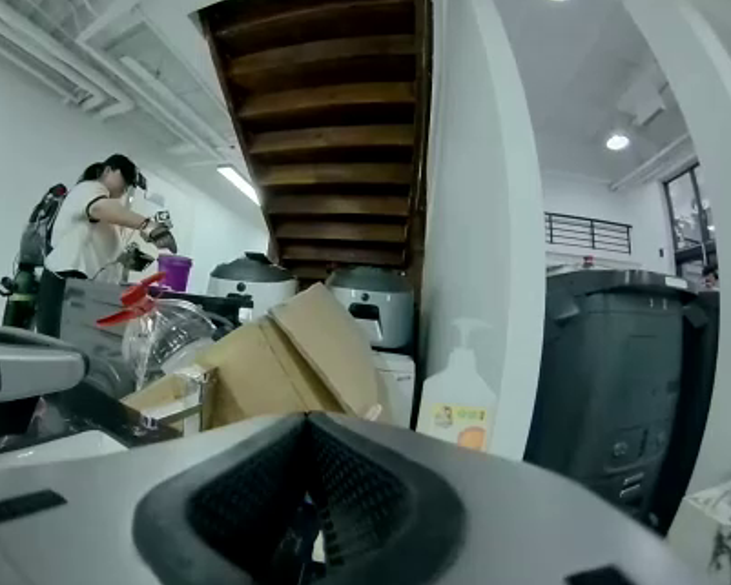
The camera sees the point at (476,97) at a depth of 0.84 meters.
The distance from the camera to the point at (212,418) is 0.44 meters.
From the point at (323,257) to the point at (363,97) it is 1.48 meters.
Measured from the camera, the point at (363,97) is 1.44 meters away.
The depth of the point at (323,257) exceeds that of the point at (447,410) by 2.25 meters.
